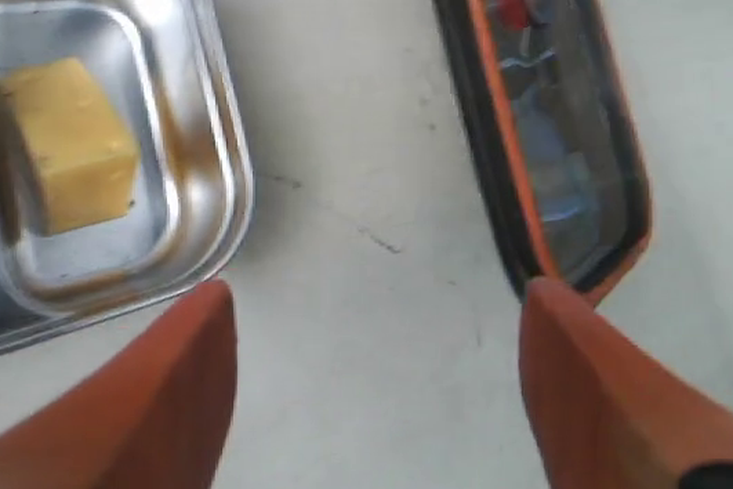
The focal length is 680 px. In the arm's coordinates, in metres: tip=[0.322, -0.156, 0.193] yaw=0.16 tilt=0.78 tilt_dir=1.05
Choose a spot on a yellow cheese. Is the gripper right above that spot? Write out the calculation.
Yellow cheese: pixel (79, 147)
Spot straight below the gripper: (119, 315)
Gap right in the picture ≈ -0.027 m
Gap up in the picture ≈ 0.063 m
Picture right, in the arm's axes = (cos(yaw), sin(yaw)) = (cos(0.16), sin(0.16)) = (0.987, 0.159)
Picture up, in the arm's axes = (-sin(yaw), cos(yaw)) = (-0.159, 0.987)
Move = gap right · picture right + gap up · picture up = -0.027 · (0.987, 0.159) + 0.063 · (-0.159, 0.987) = (-0.037, 0.058) m
Goal = tip + move = (0.322, -0.156) + (-0.037, 0.058) = (0.285, -0.098) m
Length of the move = √((-0.037)² + 0.058²) = 0.069 m
Lined up (within 0.02 m)? 0.069 ≥ 0.02, so no
